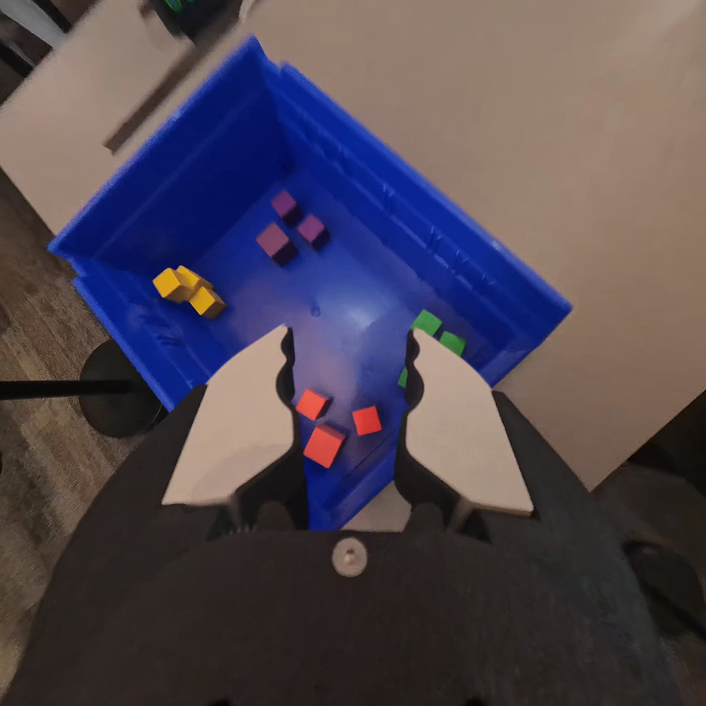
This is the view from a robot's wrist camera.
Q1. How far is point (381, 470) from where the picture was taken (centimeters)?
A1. 21.6 cm or so.

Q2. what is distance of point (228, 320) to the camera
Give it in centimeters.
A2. That's 29.9 cm.

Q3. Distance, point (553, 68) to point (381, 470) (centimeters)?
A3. That's roughly 39.2 cm.

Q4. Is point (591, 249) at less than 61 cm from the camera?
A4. yes

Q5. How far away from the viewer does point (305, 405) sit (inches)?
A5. 10.1 in.

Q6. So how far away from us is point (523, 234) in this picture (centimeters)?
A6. About 26.6 cm.

